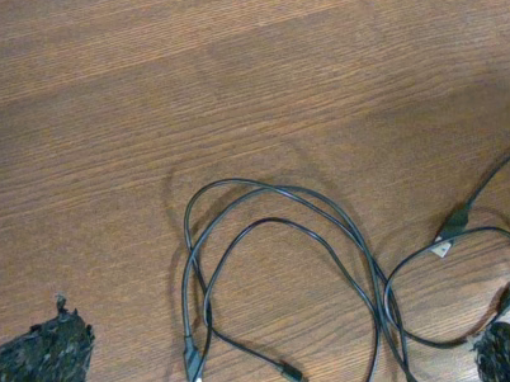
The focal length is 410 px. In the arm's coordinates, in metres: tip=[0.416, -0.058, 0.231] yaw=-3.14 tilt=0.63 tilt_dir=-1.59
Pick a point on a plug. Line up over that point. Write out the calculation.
Plug: pixel (193, 358)
Where the gripper would land: (287, 288)
Gap right in the image ~ -0.071 m
Gap up in the image ~ -0.054 m
Image right, in the arm's axes = (cos(yaw), sin(yaw)) = (cos(-3.14), sin(-3.14)) = (-1.000, -0.002)
Image up, in the arm's axes = (-sin(yaw), cos(yaw)) = (0.002, -1.000)
Move = gap right * image right + gap up * image up = -0.071 * (-1.000, -0.002) + (-0.054) * (0.002, -1.000) = (0.071, 0.054) m
New position = tip + move = (0.416, -0.058) + (0.071, 0.054) = (0.487, -0.004) m
Length of the move = sqrt(0.071**2 + 0.054**2) = 0.089 m
Lined up to begin with (within 0.02 m)? 0.089 >= 0.02, so no
